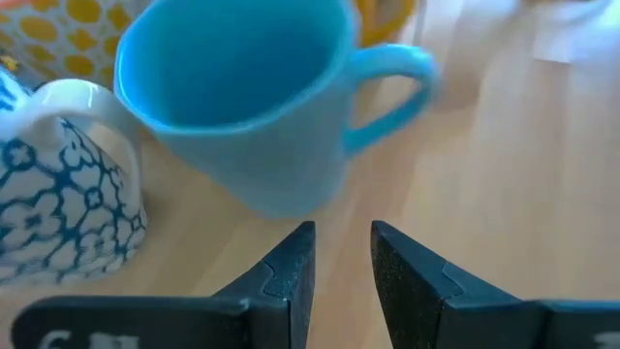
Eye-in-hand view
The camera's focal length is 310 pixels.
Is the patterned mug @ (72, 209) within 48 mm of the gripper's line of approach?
no

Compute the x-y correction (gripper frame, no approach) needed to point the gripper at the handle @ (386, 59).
right: 17 mm, then up: 57 mm

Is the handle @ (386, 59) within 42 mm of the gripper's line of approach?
no

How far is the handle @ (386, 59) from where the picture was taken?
approx. 118 mm

